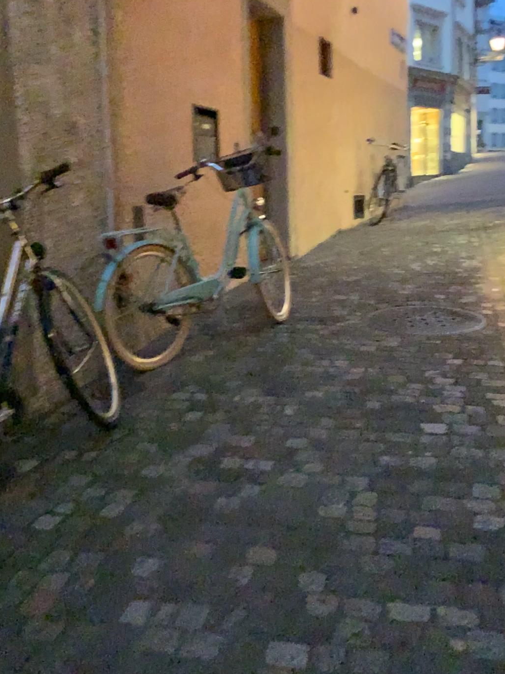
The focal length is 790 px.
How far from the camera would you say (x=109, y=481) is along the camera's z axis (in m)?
2.80

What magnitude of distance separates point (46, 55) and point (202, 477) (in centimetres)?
202

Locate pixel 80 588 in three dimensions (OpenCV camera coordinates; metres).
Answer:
(-0.47, 0.69, 2.16)

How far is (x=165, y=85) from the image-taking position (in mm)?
4712

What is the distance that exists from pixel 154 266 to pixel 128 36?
1294 mm

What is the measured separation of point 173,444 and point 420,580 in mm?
1226

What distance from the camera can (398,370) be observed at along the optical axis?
3.83 m

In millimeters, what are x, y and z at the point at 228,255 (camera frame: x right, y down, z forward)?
(-138, -464, 4437)

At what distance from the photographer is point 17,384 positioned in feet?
10.8

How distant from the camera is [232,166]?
481cm

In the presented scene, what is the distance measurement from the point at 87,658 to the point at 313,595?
592 millimetres

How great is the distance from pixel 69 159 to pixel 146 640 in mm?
2405

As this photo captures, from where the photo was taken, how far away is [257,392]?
3574 mm

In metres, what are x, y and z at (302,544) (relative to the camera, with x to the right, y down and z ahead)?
(0.15, 0.61, 2.33)

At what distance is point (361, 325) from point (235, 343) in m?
0.78

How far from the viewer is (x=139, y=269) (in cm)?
407

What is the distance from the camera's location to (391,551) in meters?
2.27

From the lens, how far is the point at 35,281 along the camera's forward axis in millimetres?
3046
